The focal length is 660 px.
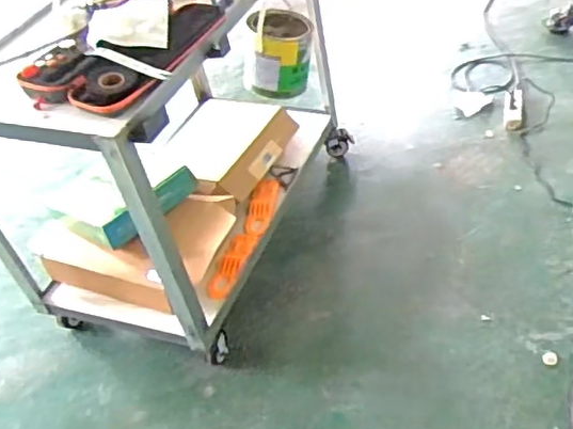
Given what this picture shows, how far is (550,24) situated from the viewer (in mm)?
2382

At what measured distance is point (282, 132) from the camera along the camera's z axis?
1.89 meters

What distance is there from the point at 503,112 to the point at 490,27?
51.6cm

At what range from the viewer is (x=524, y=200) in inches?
72.40

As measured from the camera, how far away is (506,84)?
7.196 feet

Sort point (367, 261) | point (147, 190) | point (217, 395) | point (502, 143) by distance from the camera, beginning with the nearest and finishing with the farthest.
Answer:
point (147, 190) < point (217, 395) < point (367, 261) < point (502, 143)

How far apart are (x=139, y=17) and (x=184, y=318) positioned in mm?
628

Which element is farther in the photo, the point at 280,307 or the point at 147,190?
the point at 280,307

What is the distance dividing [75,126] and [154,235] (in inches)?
9.73

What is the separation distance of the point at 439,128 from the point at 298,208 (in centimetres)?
56.2

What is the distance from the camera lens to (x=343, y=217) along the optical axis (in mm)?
1932

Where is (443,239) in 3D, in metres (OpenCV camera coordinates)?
(0.441, 0.070, 1.819)

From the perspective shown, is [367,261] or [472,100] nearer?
[367,261]

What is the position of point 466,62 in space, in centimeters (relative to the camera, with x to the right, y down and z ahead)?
(68.2, -57.5, 243.5)

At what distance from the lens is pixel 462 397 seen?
57.48 inches

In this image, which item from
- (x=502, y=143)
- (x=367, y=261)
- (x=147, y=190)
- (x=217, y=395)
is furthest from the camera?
(x=502, y=143)

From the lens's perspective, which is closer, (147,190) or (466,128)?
(147,190)

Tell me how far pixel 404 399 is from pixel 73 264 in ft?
2.90

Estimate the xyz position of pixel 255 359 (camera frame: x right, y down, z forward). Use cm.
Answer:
(-7.5, 35.4, 161.8)

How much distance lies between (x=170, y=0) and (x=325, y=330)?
0.87 meters

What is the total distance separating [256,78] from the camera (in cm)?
157.7

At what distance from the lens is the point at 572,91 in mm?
2131

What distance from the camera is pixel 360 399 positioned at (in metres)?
1.52
